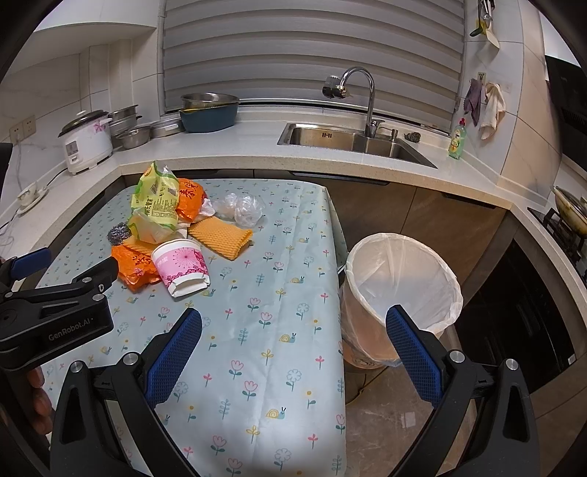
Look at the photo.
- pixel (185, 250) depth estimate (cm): 33.3
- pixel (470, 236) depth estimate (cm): 73.7
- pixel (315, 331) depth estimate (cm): 27.9
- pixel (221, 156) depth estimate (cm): 58.7
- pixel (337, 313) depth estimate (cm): 30.6
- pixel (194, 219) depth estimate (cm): 42.0
